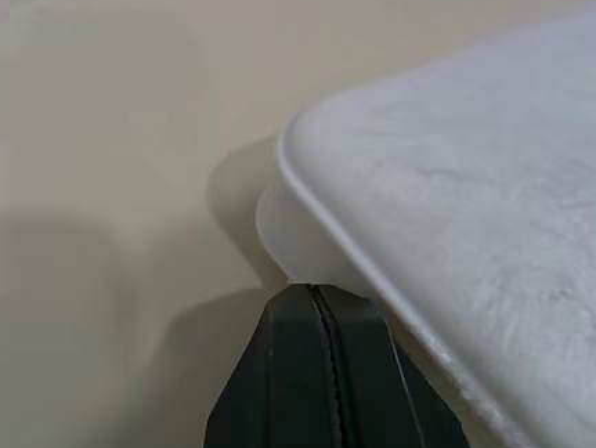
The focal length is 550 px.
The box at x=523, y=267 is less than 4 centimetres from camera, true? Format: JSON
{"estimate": false}

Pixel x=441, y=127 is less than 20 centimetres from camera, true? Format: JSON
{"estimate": true}

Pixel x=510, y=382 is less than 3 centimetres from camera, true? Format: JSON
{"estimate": false}

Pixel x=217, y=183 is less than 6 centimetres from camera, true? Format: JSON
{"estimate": false}

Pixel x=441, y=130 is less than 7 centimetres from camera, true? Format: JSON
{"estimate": false}

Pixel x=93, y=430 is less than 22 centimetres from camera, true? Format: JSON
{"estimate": true}

